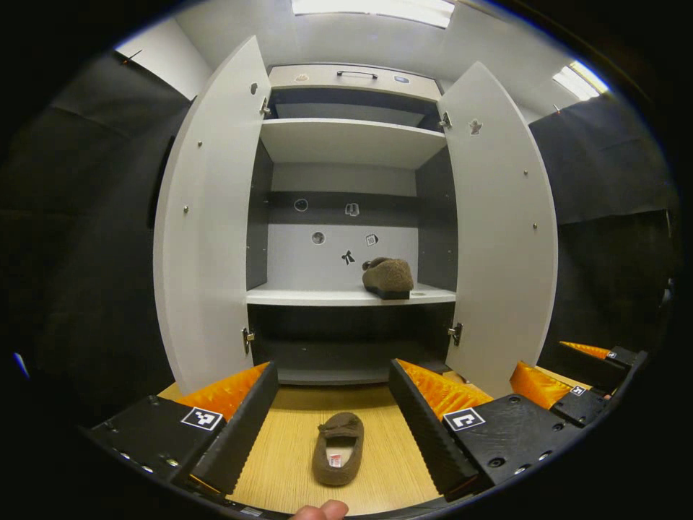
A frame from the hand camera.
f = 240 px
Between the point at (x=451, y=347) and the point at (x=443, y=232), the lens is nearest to the point at (x=451, y=347).
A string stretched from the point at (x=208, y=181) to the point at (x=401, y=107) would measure 0.636 metres.
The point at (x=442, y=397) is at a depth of 0.090 metres.
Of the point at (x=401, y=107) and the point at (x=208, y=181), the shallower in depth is the point at (x=208, y=181).
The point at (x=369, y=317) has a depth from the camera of 0.714 metres.
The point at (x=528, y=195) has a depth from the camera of 0.263 metres.
